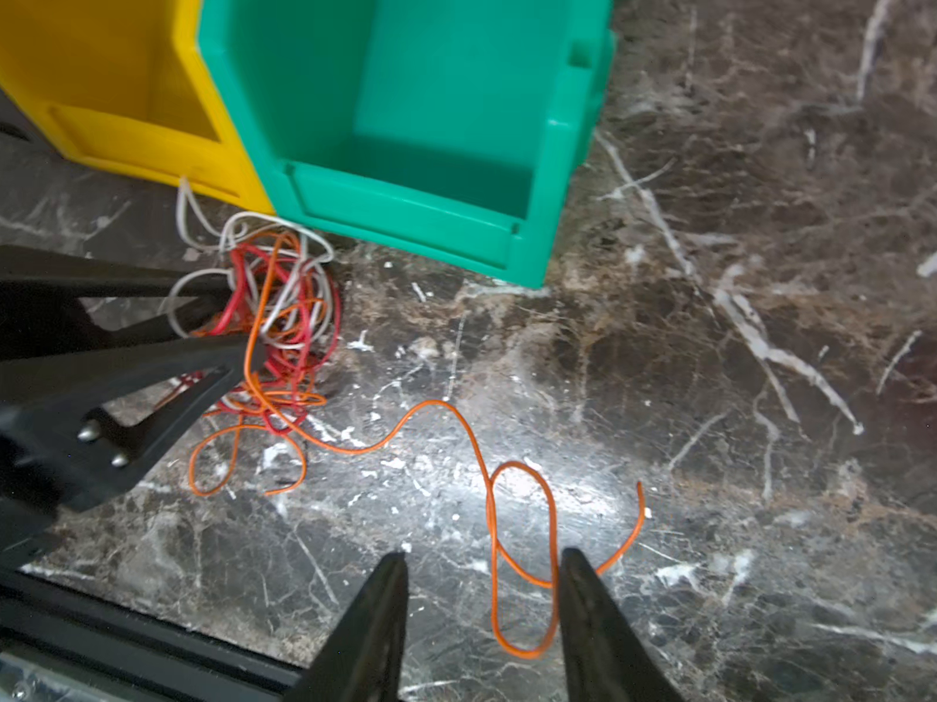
Question: Which way along the image's horizontal axis does the yellow plastic bin at (98, 66) need to go to meet the green bin at (414, 113)? Reply with left or right.
Answer: Right

Question: Does the gripper overshoot the green bin at (414, 113) with its fingertips when it advances 80 mm in its pointing direction?
Answer: No

Question: Which way in the image should the gripper move, vertically, to close in on the yellow plastic bin at (98, 66)? Reply with up or down.
Answer: Up

